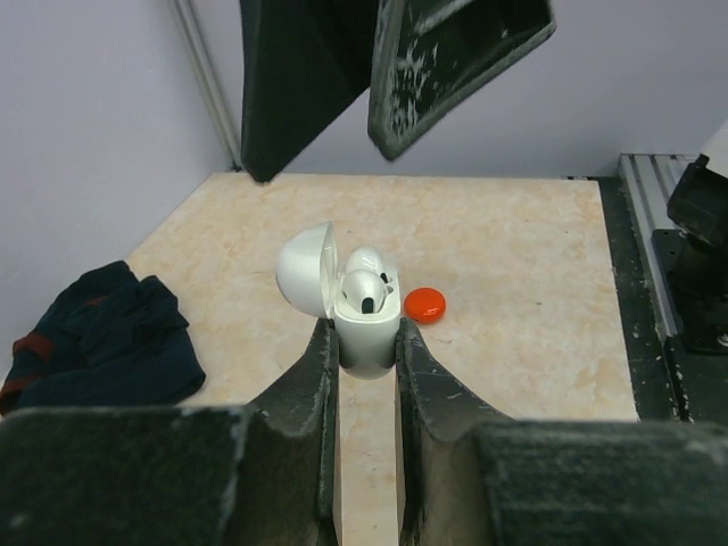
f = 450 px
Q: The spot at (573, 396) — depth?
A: 0.423 meters
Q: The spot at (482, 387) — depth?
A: 0.444 meters
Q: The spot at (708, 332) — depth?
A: 0.442 meters
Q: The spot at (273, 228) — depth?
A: 0.711 meters
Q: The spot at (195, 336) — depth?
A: 0.552 meters
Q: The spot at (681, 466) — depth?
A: 0.032 meters
